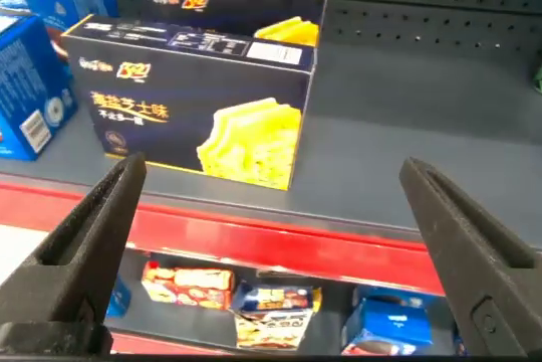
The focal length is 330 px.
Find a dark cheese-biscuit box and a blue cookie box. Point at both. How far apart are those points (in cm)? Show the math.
Dark cheese-biscuit box: at (194, 94), depth ≈ 21.2 cm
Blue cookie box: at (381, 322), depth ≈ 48.0 cm
Difference in the image plane ≈ 35.0 cm
Depth difference = 48.0 − 21.2 = 26.8 cm
Total distance = √(difference in the image plane² + depth difference²) = √(35.0² + 26.8²) = 44.1 cm
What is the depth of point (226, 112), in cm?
21.8
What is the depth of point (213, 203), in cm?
25.2
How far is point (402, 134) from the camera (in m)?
0.31
